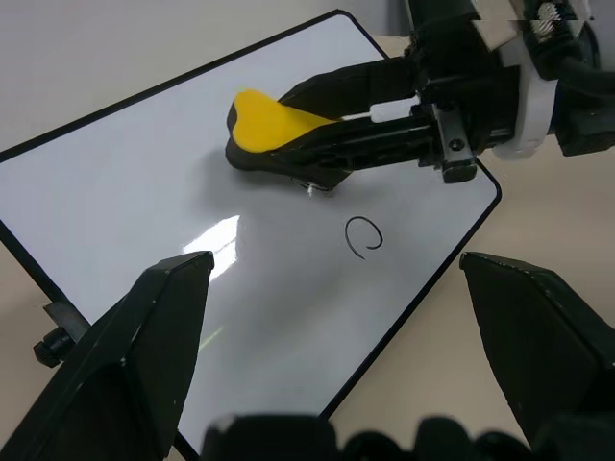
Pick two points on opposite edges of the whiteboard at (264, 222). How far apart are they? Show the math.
Actual span ≈ 19.0 cm
Edge pixels: (155, 94), (373, 350)
Span in the image = √((373 - 155)² + (350 - 94)²) = 336 px
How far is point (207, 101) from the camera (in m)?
0.227
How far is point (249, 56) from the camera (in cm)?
25.2
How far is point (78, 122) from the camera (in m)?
0.190
